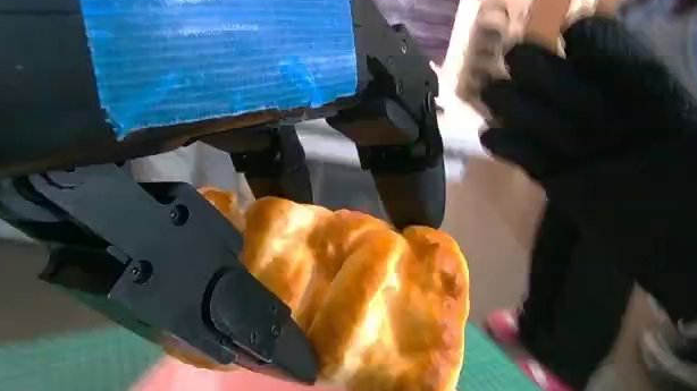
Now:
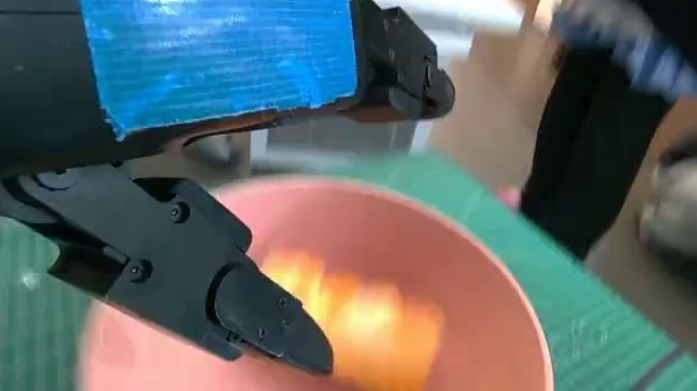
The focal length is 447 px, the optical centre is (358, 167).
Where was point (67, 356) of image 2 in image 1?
out of view
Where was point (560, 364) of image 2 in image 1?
out of view
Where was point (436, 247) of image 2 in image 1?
hidden
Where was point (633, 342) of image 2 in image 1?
out of view
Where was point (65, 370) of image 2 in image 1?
out of view
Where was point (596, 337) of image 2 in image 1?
out of view
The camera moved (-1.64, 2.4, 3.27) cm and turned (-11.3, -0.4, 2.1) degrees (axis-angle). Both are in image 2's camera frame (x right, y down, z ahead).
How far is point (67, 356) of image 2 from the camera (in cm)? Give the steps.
Same point in image 1: out of view, so can't triangulate
Estimated depth ≈ 26.2 cm
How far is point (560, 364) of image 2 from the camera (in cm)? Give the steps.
Same point in image 1: out of view, so can't triangulate
Estimated depth ≈ 31.2 cm
